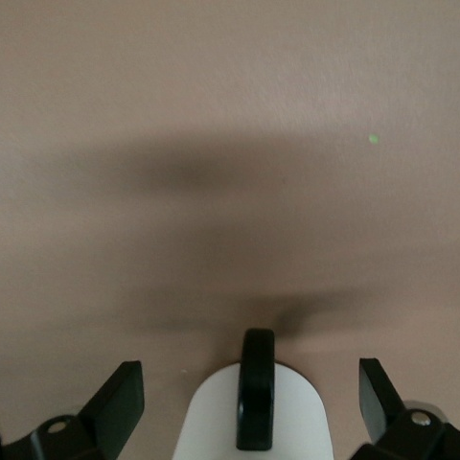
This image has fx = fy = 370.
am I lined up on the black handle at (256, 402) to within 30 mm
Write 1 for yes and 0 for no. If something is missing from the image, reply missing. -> 1
